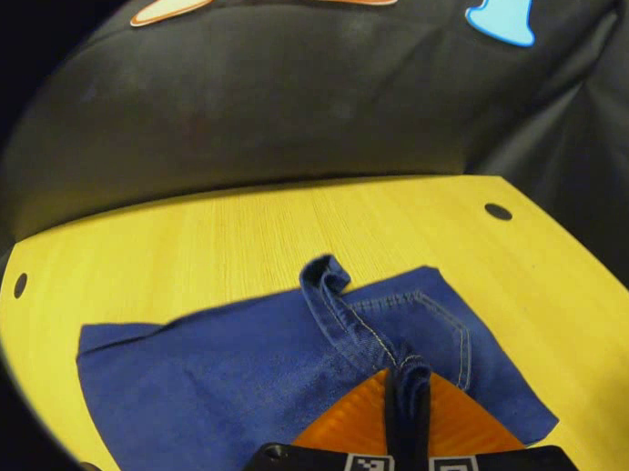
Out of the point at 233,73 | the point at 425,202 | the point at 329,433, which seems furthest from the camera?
the point at 425,202

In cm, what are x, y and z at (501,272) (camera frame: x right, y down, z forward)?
(22.9, 5.0, 30.5)

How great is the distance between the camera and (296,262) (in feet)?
1.047

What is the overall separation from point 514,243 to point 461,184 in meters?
0.178

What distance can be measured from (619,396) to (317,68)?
59.7 cm

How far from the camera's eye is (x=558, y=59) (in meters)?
0.332

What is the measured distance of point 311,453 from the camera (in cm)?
6.4

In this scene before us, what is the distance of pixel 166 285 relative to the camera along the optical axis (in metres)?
0.290

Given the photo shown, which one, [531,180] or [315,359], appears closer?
[315,359]

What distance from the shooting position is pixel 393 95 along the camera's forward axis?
0.377m

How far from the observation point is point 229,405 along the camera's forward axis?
0.555ft

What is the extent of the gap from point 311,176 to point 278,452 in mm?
425

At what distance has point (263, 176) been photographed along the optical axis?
43.2cm

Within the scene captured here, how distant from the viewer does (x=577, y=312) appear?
244 millimetres

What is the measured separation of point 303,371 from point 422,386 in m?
0.103

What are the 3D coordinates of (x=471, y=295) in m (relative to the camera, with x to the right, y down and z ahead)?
(0.169, 0.074, 0.276)

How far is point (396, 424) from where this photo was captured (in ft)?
0.270

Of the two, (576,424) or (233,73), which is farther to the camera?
(233,73)

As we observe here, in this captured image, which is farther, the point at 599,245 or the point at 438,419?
the point at 599,245

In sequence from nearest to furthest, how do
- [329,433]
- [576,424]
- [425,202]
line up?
[329,433] < [576,424] < [425,202]

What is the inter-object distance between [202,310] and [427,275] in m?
0.220

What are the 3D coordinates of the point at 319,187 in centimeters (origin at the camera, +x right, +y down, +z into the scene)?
(0.4, -8.2, 44.2)

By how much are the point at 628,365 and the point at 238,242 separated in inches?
20.76
